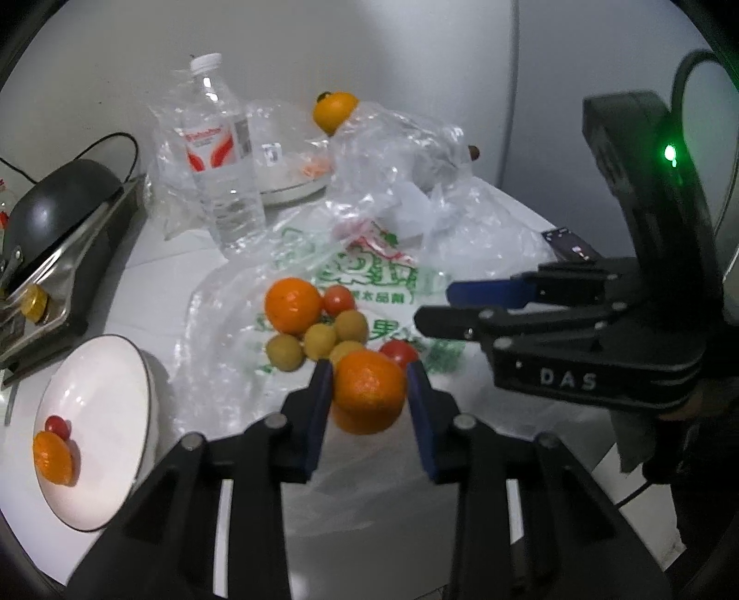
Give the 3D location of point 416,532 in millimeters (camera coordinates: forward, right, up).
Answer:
(112, 26, -127)

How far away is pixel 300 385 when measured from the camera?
0.607 ft

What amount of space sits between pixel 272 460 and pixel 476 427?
0.058 metres

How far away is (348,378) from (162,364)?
0.190 metres

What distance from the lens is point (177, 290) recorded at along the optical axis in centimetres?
26.1

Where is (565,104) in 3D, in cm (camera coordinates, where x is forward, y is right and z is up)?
(33.5, 36.6, 36.0)

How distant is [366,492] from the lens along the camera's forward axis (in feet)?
0.431

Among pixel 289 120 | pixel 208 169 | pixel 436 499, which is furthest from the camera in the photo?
pixel 289 120

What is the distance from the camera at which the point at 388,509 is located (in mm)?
124

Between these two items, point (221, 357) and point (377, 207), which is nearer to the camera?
point (221, 357)

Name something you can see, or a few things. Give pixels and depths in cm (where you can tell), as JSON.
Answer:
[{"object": "white plate", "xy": [116, 393]}, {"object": "water bottle", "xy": [222, 171]}, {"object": "printed plastic bag", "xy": [370, 273], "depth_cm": 26.7}, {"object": "cherry tomato", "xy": [58, 425]}]

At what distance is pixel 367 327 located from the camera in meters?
0.204

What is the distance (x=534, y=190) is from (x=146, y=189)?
0.708m

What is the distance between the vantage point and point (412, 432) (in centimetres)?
15.8

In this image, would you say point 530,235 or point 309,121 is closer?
point 530,235

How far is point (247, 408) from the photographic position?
0.536 ft

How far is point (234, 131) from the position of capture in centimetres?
20.7

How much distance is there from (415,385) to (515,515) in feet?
0.370
